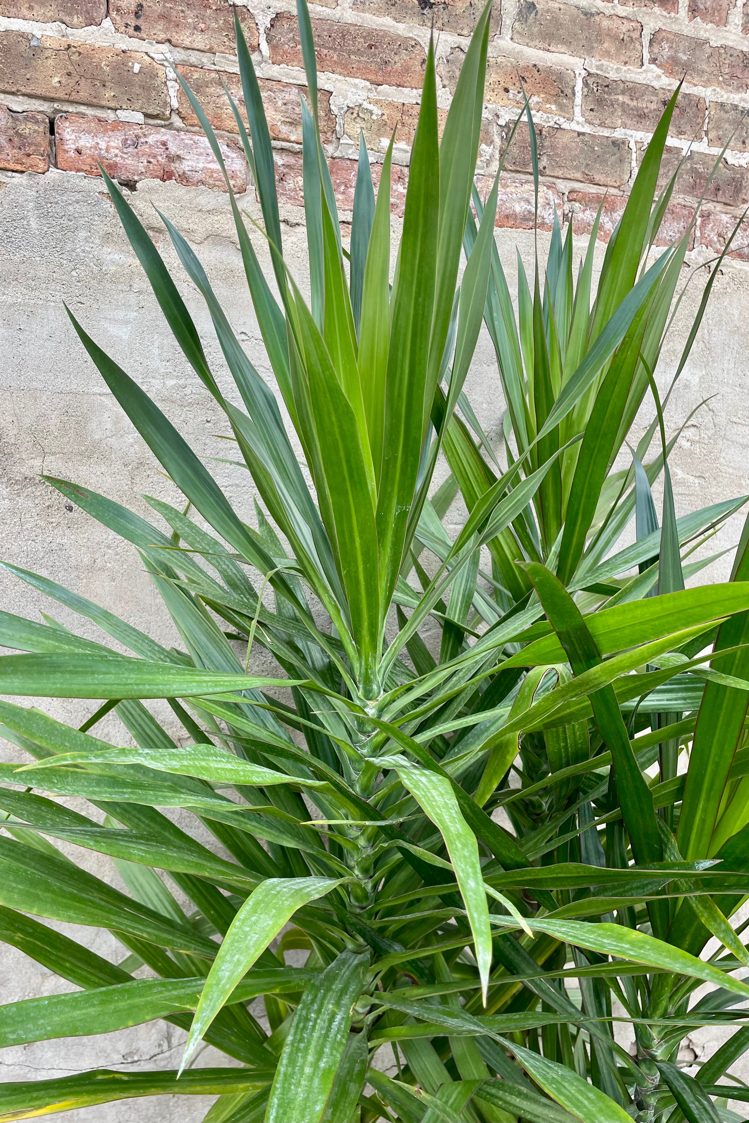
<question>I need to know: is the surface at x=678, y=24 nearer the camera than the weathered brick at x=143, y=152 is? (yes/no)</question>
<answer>No.</answer>
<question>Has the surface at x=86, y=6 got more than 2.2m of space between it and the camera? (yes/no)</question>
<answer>No.</answer>
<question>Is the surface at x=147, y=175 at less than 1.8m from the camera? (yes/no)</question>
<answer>Yes.</answer>
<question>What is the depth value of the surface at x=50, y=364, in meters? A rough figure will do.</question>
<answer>In camera coordinates, the surface at x=50, y=364 has a depth of 1.02m.</answer>
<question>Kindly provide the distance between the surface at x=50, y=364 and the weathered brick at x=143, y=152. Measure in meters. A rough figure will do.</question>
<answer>The distance separating the surface at x=50, y=364 and the weathered brick at x=143, y=152 is roughly 0.26m.</answer>
